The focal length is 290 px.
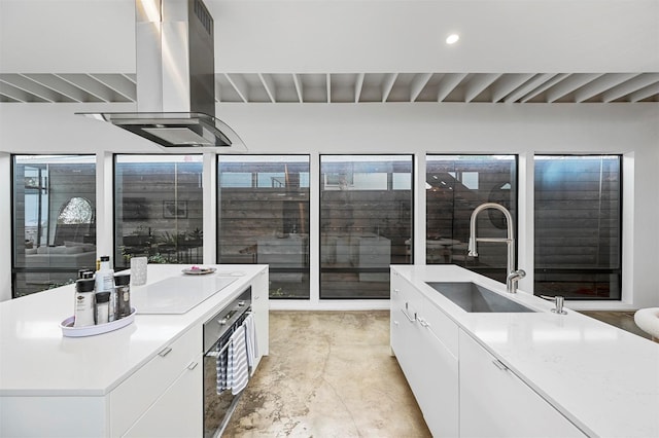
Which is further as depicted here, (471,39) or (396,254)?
(396,254)

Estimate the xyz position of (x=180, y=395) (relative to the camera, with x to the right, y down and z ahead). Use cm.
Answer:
(-62, 73, 118)

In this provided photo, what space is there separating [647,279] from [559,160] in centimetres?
203

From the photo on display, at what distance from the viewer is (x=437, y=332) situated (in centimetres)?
154

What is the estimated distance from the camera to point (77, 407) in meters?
0.77

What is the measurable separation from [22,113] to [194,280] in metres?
4.17

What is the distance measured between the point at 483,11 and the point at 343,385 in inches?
117

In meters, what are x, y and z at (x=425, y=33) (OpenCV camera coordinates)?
(0.77, -1.48, 2.28)

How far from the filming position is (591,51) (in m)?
2.49

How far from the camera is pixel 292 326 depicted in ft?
11.5

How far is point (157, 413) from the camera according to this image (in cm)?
101

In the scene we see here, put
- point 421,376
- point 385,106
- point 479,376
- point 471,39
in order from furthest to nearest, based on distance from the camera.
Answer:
point 385,106
point 471,39
point 421,376
point 479,376

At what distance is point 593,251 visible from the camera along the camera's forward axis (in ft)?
13.8

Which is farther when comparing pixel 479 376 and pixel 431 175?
pixel 431 175

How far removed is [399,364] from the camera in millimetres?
2527

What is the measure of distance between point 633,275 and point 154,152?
23.0 ft

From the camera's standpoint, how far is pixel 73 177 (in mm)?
4211

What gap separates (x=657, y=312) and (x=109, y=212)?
20.2 feet

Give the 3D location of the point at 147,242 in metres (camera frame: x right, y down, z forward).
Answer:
(-2.70, 0.34, 4.24)

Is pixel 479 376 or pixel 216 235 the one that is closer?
pixel 479 376

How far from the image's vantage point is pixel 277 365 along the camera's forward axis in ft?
8.45

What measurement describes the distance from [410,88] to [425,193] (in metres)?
1.47

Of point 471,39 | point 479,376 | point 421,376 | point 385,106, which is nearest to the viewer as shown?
point 479,376
